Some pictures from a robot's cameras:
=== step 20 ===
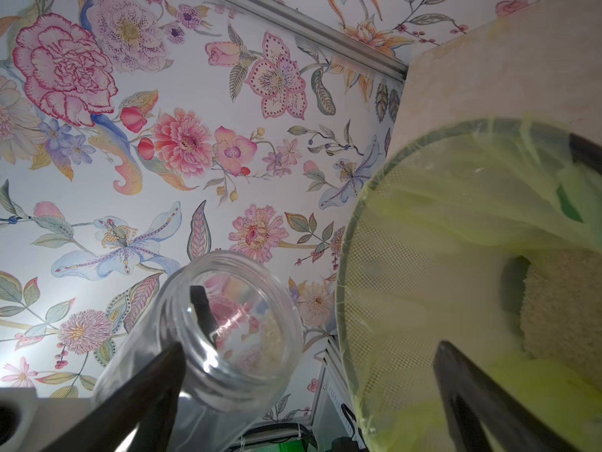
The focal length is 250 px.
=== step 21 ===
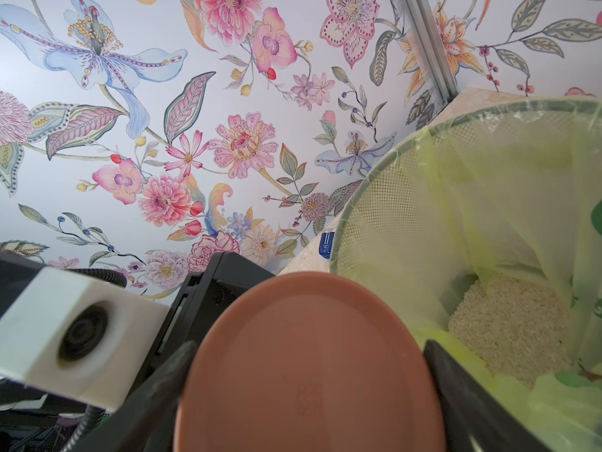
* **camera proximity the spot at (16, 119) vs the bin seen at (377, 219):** The bin seen at (377, 219).
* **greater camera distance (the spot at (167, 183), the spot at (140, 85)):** The spot at (167, 183).
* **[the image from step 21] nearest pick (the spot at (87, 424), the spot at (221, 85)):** The spot at (87, 424).
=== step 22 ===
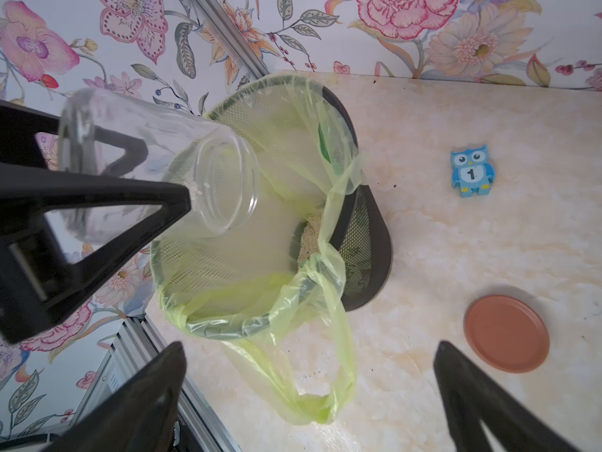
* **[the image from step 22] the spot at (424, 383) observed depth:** 341 mm.
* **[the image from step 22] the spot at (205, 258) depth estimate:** 298 mm.
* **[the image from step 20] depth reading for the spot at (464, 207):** 228 mm.
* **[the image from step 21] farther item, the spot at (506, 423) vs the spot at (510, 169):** The spot at (510, 169).
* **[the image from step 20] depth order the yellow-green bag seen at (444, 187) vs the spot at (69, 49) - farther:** The spot at (69, 49).
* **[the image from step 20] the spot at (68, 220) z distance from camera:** 519 mm.
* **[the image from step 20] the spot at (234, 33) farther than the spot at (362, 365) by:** 285 mm.
